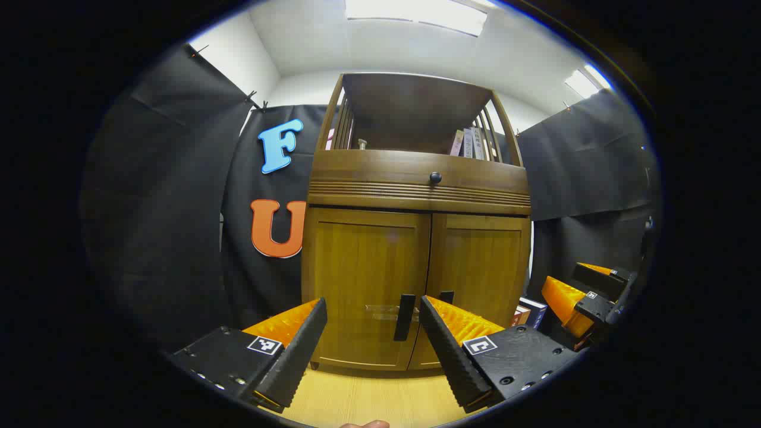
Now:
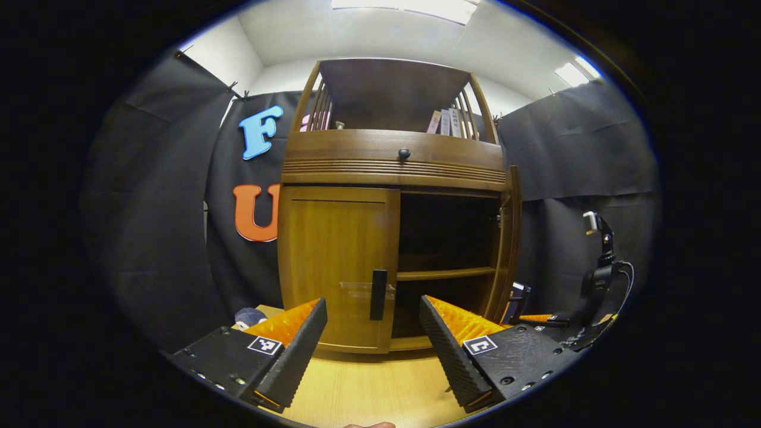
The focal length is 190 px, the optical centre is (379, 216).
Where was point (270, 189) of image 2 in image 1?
[289, 205]
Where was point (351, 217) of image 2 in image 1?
[380, 242]
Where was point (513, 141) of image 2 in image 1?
[530, 159]
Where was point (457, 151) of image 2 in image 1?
[485, 175]
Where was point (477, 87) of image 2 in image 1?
[499, 105]
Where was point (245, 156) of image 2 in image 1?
[264, 169]
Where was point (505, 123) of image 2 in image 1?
[522, 140]
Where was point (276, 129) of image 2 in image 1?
[296, 144]
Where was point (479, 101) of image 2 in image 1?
[501, 120]
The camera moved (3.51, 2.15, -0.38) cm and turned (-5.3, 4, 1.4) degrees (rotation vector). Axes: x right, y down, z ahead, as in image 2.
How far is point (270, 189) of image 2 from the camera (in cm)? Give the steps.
Match in image 1: (289, 205)
Lens distortion: too large to triangulate
Depth by eye ≈ 75.3 cm
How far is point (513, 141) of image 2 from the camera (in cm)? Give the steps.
Match in image 1: (530, 159)
Lens distortion: too large to triangulate
Depth by eye ≈ 91.2 cm
